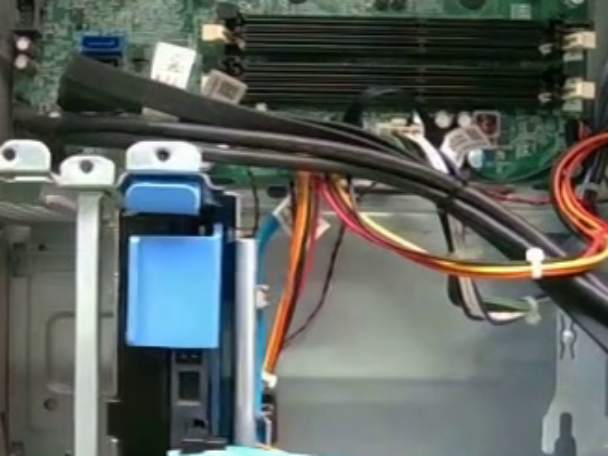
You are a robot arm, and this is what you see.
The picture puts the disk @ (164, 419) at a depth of 0.17 m.
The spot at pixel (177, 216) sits 0.17 m from the camera.
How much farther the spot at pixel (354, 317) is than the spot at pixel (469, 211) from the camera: 0.07 m.
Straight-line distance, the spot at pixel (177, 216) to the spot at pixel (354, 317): 0.17 m.
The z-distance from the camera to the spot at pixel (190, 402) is 0.17 m.
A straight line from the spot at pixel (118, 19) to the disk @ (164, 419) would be 0.20 m long.
